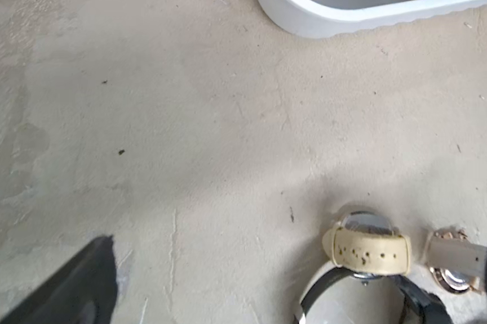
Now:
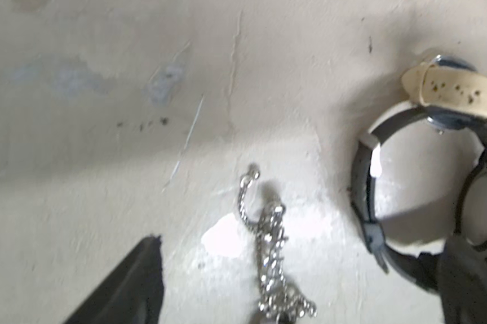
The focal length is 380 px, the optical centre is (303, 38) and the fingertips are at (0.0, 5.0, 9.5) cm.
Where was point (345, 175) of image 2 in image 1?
out of view
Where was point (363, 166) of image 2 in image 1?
out of view
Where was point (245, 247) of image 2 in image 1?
out of view
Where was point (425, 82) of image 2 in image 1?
[334, 246]
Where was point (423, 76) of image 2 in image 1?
[333, 239]
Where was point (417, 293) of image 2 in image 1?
out of view
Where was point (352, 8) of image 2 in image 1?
[272, 185]
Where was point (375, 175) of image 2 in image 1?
out of view
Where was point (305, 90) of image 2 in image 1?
[240, 270]
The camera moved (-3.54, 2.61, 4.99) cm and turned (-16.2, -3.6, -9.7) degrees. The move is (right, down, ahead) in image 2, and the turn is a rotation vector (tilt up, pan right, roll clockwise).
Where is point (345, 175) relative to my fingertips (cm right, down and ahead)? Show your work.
Match in image 1: out of view, so can't triangulate
Depth by eye: about 17.9 cm
Right of the camera: about 2.0 cm
Down from the camera: about 6.1 cm
Offset = (right, down, depth) - fingertips = (2.0, 6.1, 17.9) - (0.0, 5.0, 9.5) = (2.0, 1.1, 8.4) cm
Is that point where the fingertips would close? no
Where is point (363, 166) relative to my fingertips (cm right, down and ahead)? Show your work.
Match in image 1: out of view, so can't triangulate
Depth by eye: about 16.3 cm
Right of the camera: about 2.6 cm
Down from the camera: about 5.2 cm
Offset = (right, down, depth) - fingertips = (2.6, 5.2, 16.3) - (0.0, 5.0, 9.5) = (2.6, 0.2, 6.8) cm
Is that point where the fingertips would close? no
